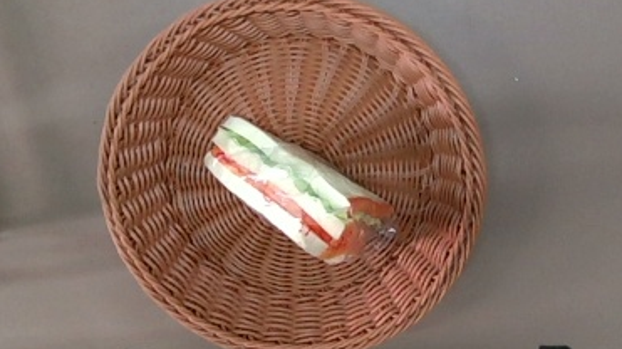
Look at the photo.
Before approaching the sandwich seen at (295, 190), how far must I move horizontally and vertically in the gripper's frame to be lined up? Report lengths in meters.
It's 0.052 meters left and 0.044 meters down in the gripper's frame.
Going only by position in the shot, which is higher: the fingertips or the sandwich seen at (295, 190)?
In the shot, the sandwich seen at (295, 190) appears higher than the fingertips.
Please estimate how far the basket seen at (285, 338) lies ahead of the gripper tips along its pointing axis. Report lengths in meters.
Roughly 0.341 meters ahead of the tips.
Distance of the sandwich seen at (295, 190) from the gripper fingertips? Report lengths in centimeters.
It measures 29.3 centimeters.
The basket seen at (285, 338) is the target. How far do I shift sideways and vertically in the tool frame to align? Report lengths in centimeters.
The in-plane displacement from the gripper axis to the basket seen at (285, 338) amounts to 7.1 centimeters left and 18.4 centimeters down.
